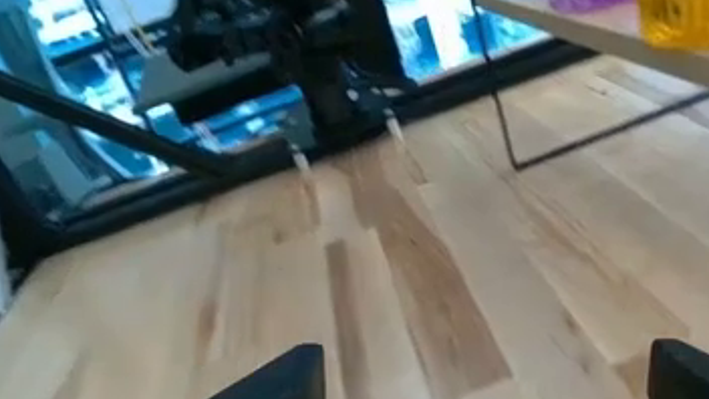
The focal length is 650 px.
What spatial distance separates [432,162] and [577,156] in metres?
0.144

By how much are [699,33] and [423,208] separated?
331 millimetres

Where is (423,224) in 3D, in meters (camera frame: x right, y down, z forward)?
(0.055, 0.020, 0.507)

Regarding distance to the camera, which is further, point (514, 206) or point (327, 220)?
point (327, 220)

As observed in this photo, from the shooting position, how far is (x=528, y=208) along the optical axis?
0.471 metres

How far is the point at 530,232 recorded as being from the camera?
1.443ft

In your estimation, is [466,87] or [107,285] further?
[466,87]

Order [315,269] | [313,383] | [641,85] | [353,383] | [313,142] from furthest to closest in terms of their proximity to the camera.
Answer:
[313,142] > [641,85] > [315,269] > [353,383] > [313,383]

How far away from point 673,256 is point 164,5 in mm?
3280

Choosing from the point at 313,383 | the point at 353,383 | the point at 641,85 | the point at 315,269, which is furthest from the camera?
the point at 641,85

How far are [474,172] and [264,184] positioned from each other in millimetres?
256

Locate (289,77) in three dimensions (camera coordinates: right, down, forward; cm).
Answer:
(-6.4, -12.5, 70.2)

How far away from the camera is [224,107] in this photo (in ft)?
3.581

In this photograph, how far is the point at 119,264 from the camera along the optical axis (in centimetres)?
66.1

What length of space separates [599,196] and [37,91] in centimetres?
55.4

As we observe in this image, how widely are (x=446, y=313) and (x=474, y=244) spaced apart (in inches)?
3.03

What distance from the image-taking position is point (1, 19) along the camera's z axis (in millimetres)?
1880

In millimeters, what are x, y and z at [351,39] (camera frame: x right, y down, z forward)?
(0, -164, 698)

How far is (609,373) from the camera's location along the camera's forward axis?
0.968 ft

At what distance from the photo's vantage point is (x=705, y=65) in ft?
0.692

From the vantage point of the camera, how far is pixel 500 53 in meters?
0.790

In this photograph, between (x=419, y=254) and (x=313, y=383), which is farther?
(x=419, y=254)

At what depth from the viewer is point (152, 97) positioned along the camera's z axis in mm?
1099
